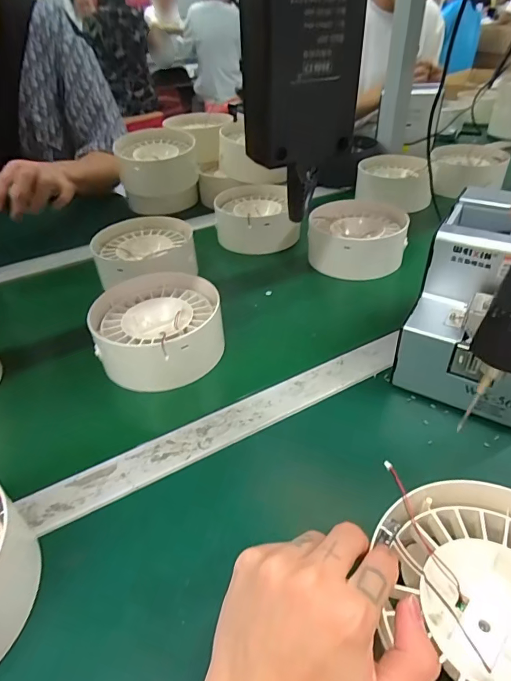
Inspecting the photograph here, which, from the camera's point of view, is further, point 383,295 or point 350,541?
point 383,295

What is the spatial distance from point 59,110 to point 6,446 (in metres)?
0.700

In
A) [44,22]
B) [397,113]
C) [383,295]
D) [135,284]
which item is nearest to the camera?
[135,284]

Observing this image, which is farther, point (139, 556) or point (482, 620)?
point (139, 556)

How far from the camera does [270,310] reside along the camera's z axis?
568 mm

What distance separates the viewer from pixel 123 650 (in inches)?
11.05

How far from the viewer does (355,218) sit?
663 millimetres

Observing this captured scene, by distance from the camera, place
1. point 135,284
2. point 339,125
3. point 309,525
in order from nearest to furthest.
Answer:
point 339,125 < point 309,525 < point 135,284

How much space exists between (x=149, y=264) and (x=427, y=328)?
0.374m

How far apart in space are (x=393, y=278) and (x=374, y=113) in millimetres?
974

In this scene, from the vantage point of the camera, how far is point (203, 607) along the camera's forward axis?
0.302 meters

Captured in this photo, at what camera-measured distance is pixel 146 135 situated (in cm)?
81.3

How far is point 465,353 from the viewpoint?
363mm

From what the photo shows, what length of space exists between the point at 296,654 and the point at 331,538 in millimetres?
53

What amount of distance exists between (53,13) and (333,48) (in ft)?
2.938

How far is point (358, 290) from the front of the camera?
1.936 ft

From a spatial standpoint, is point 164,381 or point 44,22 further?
point 44,22

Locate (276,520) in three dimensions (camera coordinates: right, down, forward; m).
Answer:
(0.018, 0.152, 0.358)

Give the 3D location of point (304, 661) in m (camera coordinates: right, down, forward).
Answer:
(0.021, 0.140, 0.185)

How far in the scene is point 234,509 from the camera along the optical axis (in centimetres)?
35.8

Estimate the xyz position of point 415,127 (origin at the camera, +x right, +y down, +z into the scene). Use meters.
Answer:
(0.359, -0.479, 0.956)

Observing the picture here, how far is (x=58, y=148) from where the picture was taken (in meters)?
0.875

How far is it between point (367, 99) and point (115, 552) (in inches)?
56.02
